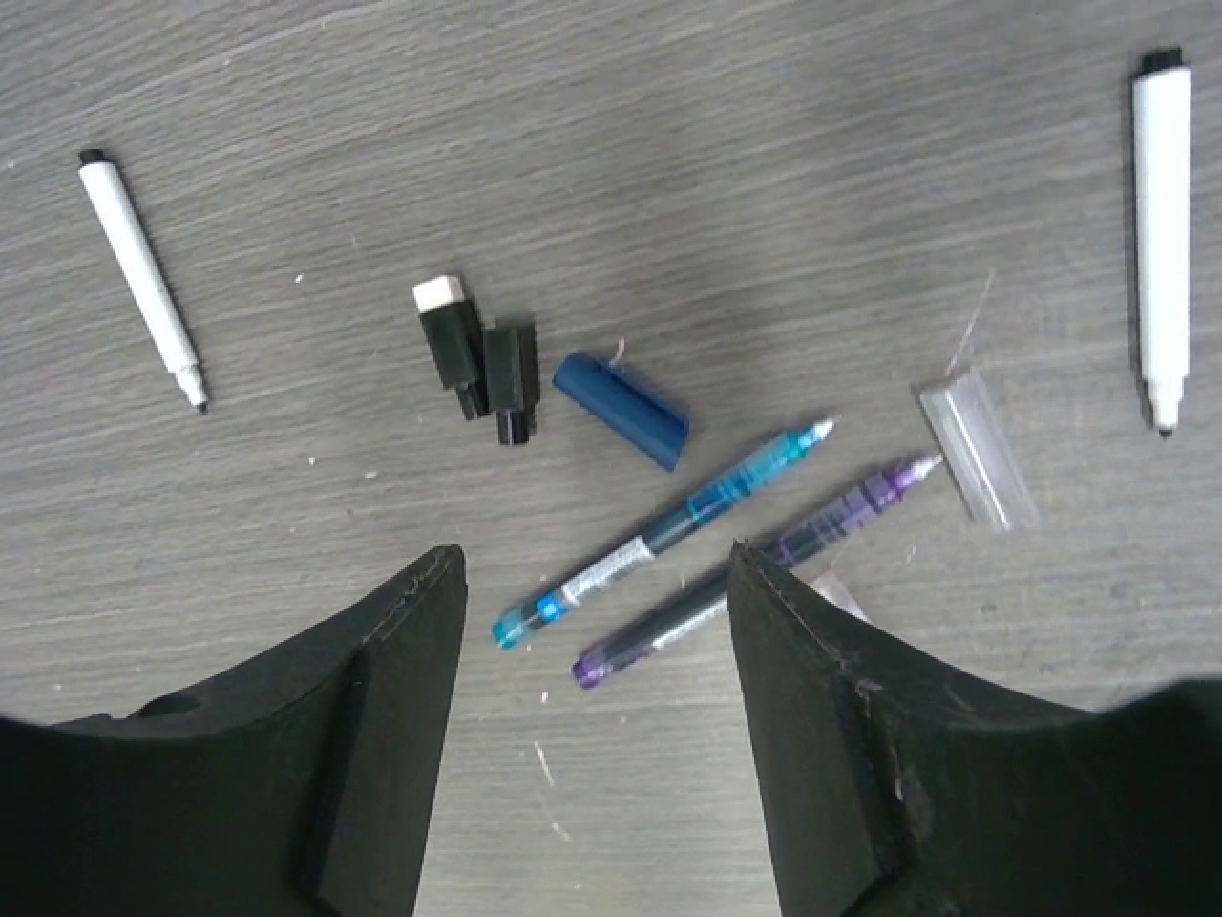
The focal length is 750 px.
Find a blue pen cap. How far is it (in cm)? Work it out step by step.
Pixel: (634, 411)
Opposite edges: (566, 361), (682, 448)
Size in pixels = √((682 − 566)² + (448 − 361)²) = 145 px
Actual size ≈ 4.0 cm
Distance = focal length × actual size / size in pixels = 750 × 4.0 / 145 = 20.7 cm
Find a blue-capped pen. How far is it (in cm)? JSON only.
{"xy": [791, 447], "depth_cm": 19.8}
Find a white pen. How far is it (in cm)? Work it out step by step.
Pixel: (104, 182)
Opposite edges: (88, 149), (204, 411)
Size in pixels = √((204 − 88)² + (411 − 149)²) = 287 px
Actual size ≈ 8.7 cm
Distance = focal length × actual size / size in pixels = 750 × 8.7 / 287 = 22.7 cm
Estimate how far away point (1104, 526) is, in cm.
19.0
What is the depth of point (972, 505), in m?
0.195
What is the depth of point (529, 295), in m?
0.213
